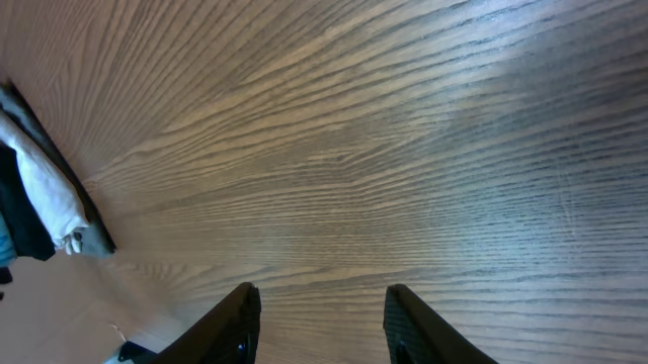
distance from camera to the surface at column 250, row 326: 3.4 in
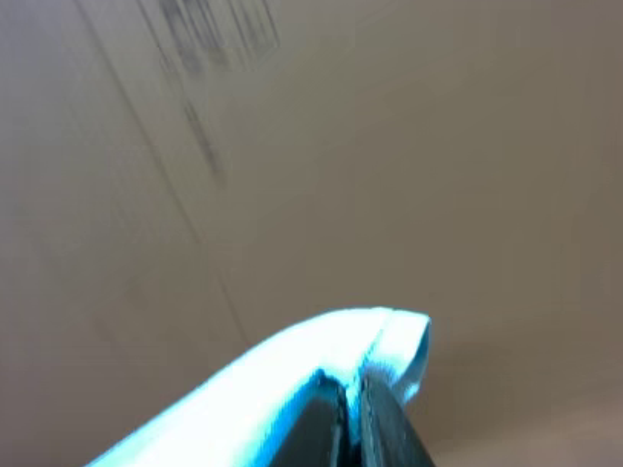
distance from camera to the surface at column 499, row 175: 20.7 in
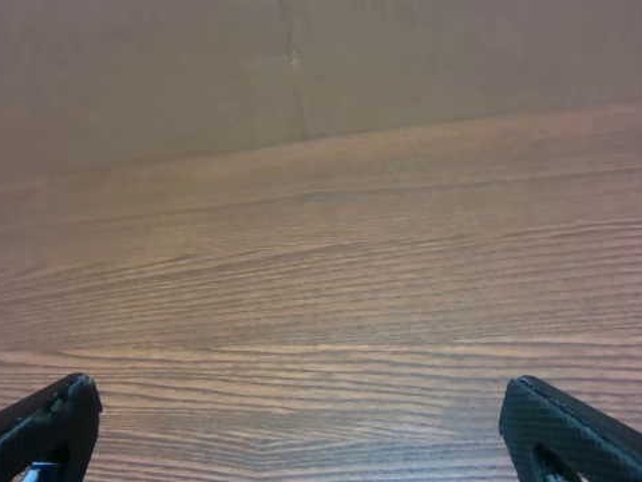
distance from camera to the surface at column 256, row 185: 21.1 in
